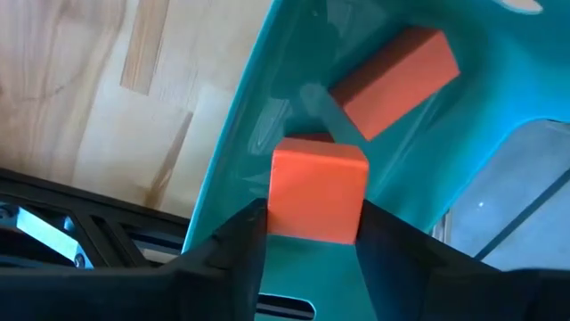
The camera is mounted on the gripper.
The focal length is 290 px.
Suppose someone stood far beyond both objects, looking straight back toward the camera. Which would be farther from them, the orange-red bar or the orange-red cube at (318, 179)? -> the orange-red cube
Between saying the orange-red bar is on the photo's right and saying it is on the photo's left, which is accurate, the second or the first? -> the first
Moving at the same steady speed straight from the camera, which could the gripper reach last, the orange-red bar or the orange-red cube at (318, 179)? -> the orange-red bar
